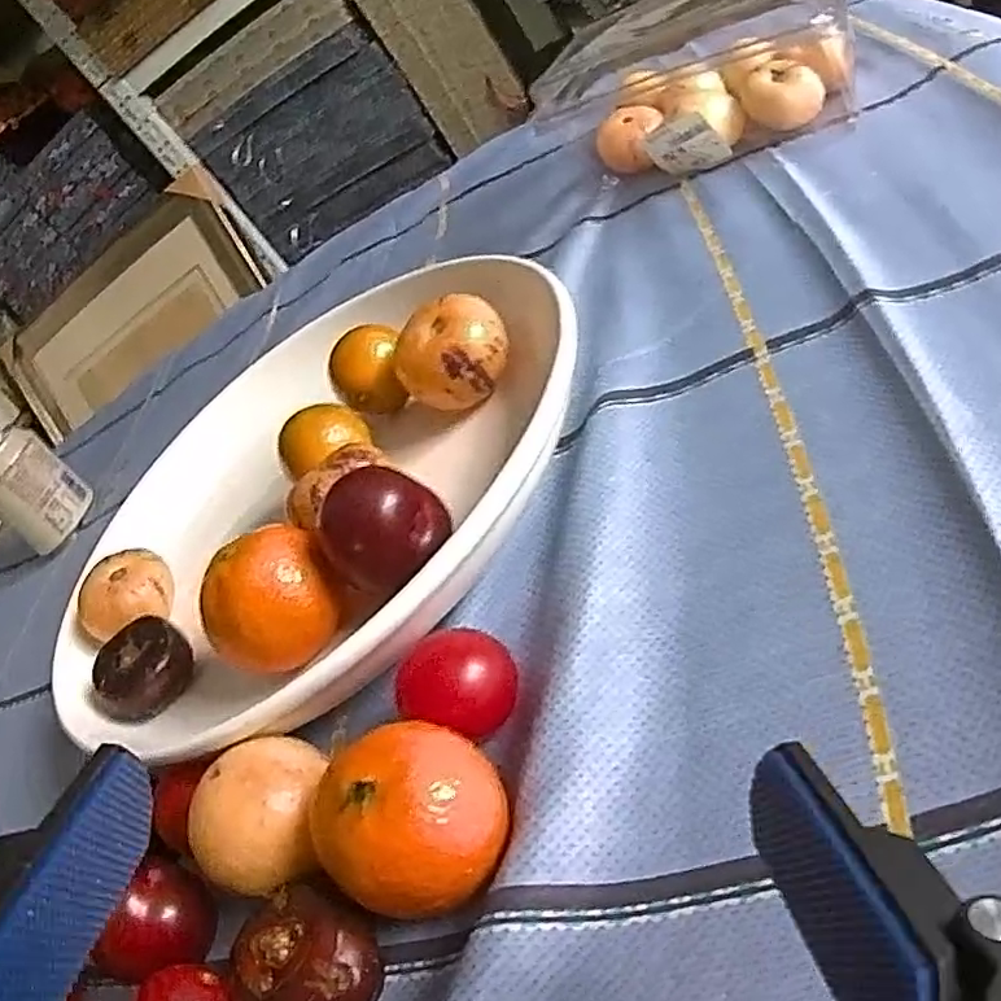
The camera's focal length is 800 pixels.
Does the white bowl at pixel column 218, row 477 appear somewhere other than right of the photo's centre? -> Yes
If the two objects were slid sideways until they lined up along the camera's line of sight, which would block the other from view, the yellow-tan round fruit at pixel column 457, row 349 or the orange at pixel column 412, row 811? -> The orange
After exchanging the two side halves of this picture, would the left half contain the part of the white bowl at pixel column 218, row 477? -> No
